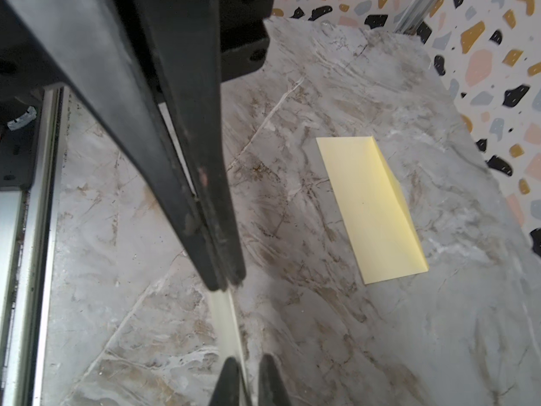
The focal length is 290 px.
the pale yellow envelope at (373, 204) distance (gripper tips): 39.6 centimeters
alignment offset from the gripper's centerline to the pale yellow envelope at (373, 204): 19.1 centimeters right, 11.0 centimeters down
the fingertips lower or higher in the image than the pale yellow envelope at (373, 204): lower
